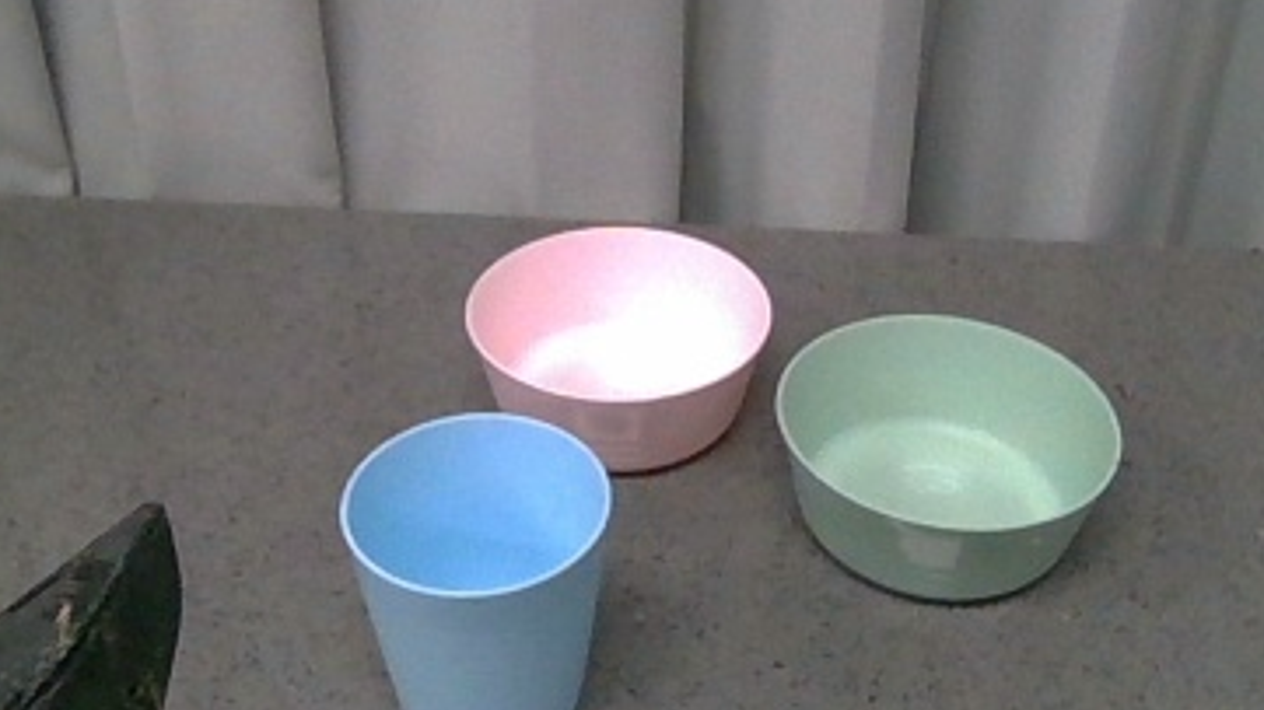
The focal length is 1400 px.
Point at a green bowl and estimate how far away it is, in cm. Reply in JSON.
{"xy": [950, 442], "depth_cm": 54.4}
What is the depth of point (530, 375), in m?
0.581
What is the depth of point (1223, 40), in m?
0.684
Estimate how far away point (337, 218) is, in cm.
70.6
